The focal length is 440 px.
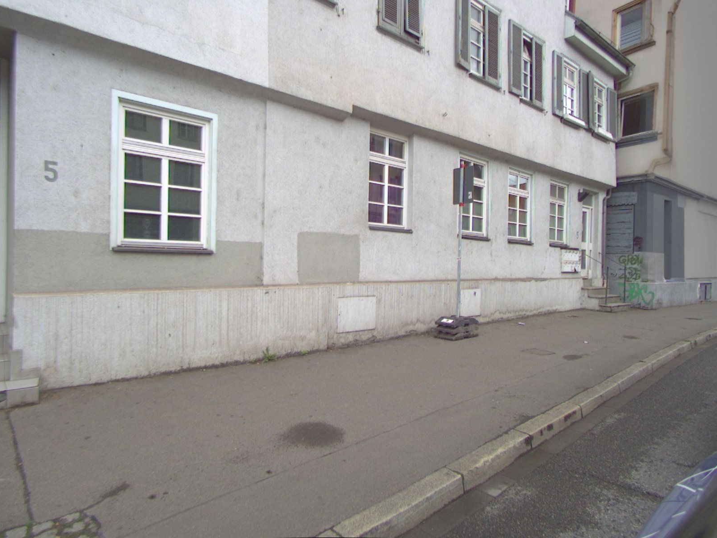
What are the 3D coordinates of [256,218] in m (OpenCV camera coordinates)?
(-1.38, -0.66, 5.94)

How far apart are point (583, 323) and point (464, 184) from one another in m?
4.41

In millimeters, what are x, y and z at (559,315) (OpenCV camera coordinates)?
(4828, 1068, 11017)

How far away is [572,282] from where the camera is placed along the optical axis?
490 inches

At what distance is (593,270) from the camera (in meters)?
14.0

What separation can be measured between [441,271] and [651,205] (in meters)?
9.02

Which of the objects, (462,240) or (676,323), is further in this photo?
(676,323)

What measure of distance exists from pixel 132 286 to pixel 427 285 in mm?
5058

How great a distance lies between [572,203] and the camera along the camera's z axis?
41.4 ft

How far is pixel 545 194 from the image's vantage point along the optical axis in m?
11.6

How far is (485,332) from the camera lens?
331 inches

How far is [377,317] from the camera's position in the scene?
7327mm

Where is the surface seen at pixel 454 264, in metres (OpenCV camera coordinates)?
(1.88, -0.08, 8.92)

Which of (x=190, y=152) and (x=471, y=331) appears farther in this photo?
(x=471, y=331)

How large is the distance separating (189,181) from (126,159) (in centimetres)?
75

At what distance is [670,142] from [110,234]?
1558 cm

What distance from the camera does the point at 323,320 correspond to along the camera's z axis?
21.3 feet

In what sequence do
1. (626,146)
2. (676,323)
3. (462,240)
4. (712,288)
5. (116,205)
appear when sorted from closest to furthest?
(116,205)
(462,240)
(676,323)
(626,146)
(712,288)

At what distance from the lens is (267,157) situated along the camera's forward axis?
5.98 metres

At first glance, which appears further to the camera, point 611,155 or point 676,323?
point 611,155

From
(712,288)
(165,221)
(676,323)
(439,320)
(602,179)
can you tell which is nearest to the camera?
(165,221)

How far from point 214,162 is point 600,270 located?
1252 cm

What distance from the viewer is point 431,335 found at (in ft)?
26.0
